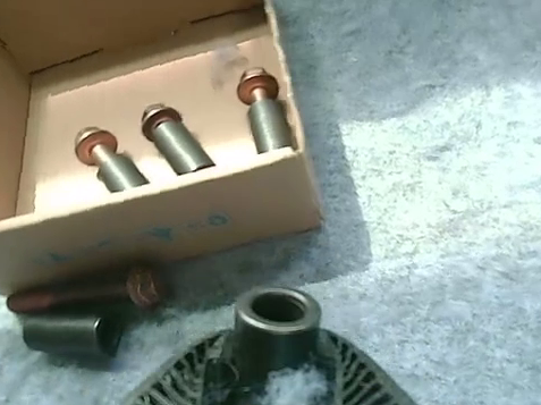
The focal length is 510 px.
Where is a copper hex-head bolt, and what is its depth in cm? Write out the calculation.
Position in the image: (258, 85)
Edge pixels: (237, 90), (275, 80)
Span in the image = sqrt((275 - 237)^2 + (90 - 80)^2) = 39 px
Real span: about 1.9 cm
Depth = focal length * real span / span in the image = 510 * 1.9 / 39 = 24.8 cm
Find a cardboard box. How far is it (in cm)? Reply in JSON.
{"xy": [58, 52], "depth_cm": 28.5}
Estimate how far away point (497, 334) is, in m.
0.182
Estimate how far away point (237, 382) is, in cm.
11.2
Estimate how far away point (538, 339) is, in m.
0.179
